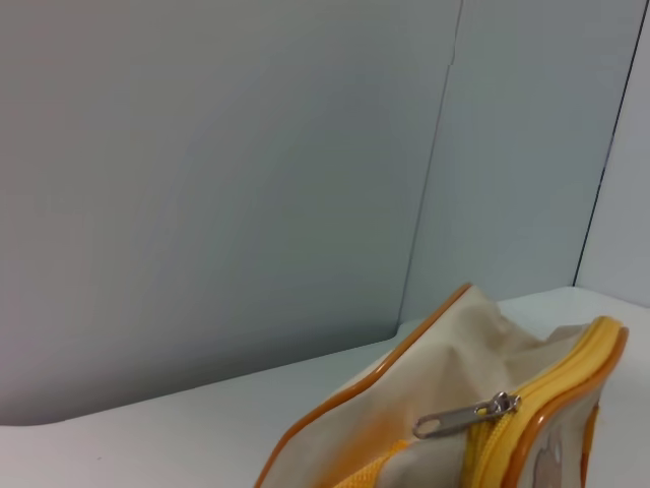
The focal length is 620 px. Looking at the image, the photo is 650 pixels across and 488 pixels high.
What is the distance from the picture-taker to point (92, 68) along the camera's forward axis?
35.8 cm

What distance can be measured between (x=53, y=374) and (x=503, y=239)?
519mm

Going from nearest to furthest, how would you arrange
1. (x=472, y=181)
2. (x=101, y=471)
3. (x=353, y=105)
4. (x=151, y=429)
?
(x=101, y=471) < (x=151, y=429) < (x=353, y=105) < (x=472, y=181)

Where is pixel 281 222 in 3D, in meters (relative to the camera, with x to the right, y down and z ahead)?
(-0.029, -0.019, 0.487)

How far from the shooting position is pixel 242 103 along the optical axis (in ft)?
1.420

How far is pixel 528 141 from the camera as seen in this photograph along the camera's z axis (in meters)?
0.707

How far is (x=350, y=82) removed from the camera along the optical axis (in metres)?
0.495

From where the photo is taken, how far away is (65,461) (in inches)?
14.10

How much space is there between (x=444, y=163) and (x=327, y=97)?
17.5 cm

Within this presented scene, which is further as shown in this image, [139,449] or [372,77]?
[372,77]

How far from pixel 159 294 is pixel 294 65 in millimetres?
191

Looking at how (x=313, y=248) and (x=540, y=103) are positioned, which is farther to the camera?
(x=540, y=103)

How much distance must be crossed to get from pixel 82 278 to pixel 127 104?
0.111 m

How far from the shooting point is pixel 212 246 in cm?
45.0

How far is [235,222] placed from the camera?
457 mm

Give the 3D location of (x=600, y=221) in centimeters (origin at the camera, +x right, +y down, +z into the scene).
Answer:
(39.9, -3.6, 88.2)

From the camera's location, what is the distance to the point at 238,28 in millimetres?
415
